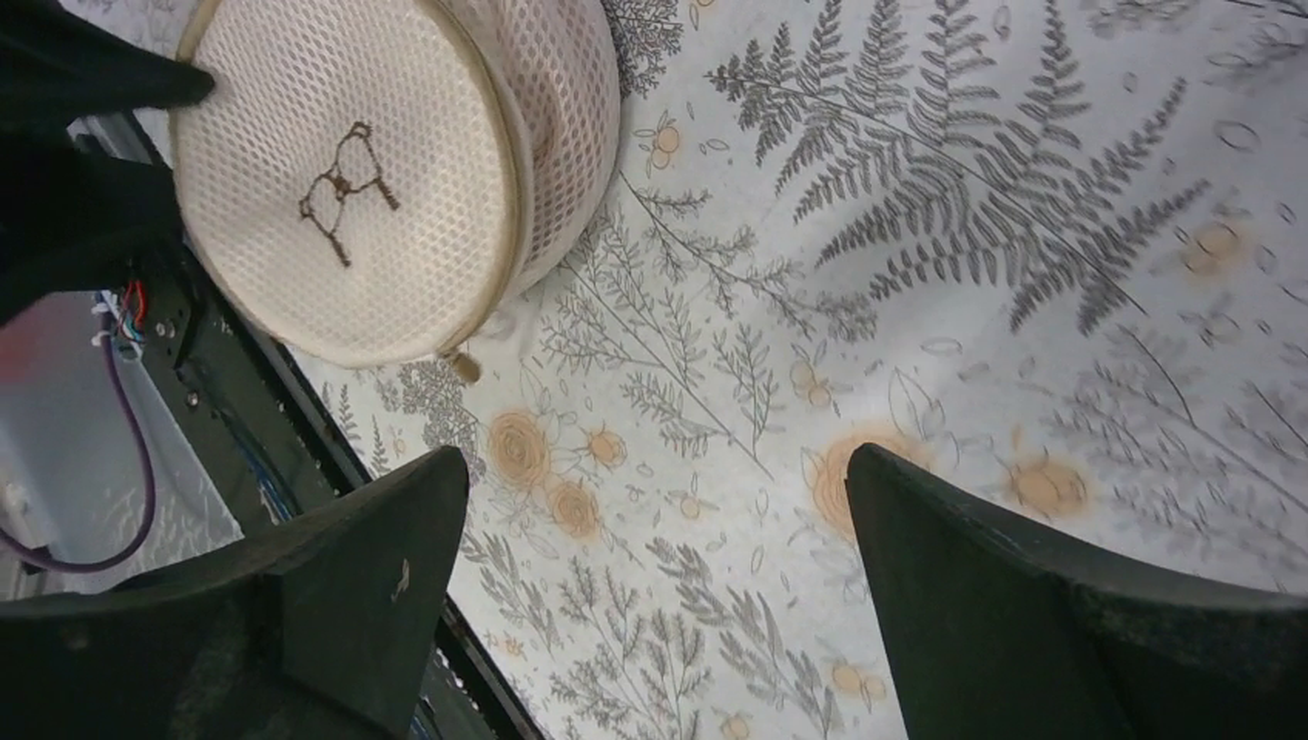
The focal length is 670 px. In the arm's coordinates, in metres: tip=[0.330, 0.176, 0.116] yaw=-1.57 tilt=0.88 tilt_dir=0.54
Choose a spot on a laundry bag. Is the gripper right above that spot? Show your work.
Laundry bag: at (397, 142)
Going straight down, the gripper lands at: (822, 386)
Offset right in the image: about -0.136 m
Offset up in the image: about 0.089 m
Image right, in the arm's axes = (cos(yaw), sin(yaw)) = (cos(-1.57), sin(-1.57)) = (0.001, -1.000)
Image up, in the arm's axes = (-sin(yaw), cos(yaw)) = (1.000, 0.001)
Move = offset right * image right + offset up * image up = -0.136 * (0.001, -1.000) + 0.089 * (1.000, 0.001) = (0.089, 0.136) m
New position = tip + move = (0.330, 0.176) + (0.089, 0.136) = (0.419, 0.312) m
Length of the move = sqrt(0.089^2 + 0.136^2) = 0.163 m
Lined up (within 0.02 m)? 0.163 >= 0.02, so no
